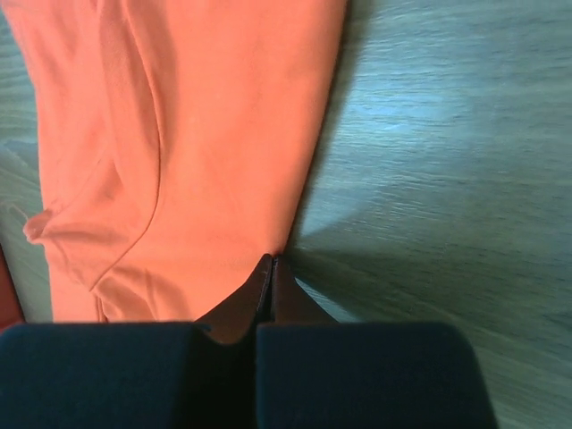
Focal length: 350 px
> Length of the straight line joining the surface at (216, 30) and the surface at (54, 284)?
(1) 10.8 in (2) 21.2 in
(1) 10.8 in
> Need depth of the surface at (28, 223) from the camera.
(1) 10.7 in (2) 5.0 in
(1) 10.7 in
> Tell me the distance from the viewpoint to the surface at (332, 222).
(1) 1.1 in (2) 2.4 in (3) 5.1 in (4) 0.5 in
(3) 5.1 in
> Camera-wise, the surface at (219, 247) or the surface at (116, 258), which is closer?
(1) the surface at (219, 247) (2) the surface at (116, 258)
(1) the surface at (219, 247)
> Depth reading at the surface at (216, 30)?
(1) 2.4 in (2) 5.2 in (3) 11.0 in
(2) 5.2 in
